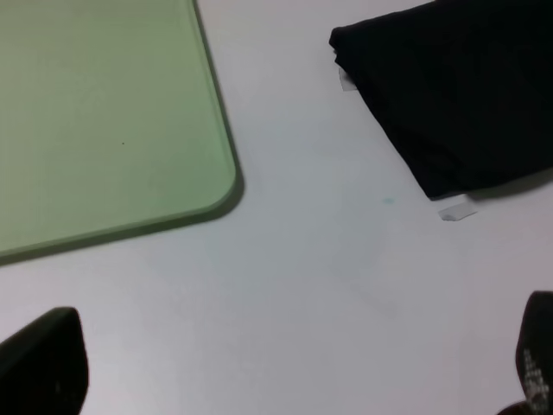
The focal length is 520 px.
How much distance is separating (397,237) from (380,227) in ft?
0.047

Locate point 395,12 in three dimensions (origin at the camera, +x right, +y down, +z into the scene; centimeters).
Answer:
(11.1, -17.8, 49.0)

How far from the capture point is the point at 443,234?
402 millimetres

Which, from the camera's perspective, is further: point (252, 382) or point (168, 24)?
point (168, 24)

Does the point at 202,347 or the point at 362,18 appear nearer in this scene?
the point at 202,347

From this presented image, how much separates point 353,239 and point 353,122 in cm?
11.5

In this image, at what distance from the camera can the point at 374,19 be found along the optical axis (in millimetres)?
485

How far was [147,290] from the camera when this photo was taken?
0.380 meters

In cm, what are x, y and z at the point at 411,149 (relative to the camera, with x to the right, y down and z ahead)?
(11.1, -4.5, 43.0)

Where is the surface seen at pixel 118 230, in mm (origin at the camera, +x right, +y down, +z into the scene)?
(-119, 19, 400)

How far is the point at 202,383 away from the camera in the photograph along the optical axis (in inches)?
13.63

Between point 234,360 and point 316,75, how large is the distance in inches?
10.58

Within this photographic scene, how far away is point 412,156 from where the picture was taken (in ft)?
1.402

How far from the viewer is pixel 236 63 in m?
0.496

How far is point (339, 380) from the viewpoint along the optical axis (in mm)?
347

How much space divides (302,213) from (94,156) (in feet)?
0.584

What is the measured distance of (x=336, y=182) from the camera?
0.427 meters

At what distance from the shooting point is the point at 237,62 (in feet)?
1.630

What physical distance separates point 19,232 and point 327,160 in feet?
0.806

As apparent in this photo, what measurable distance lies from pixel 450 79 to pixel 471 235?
5.54 inches
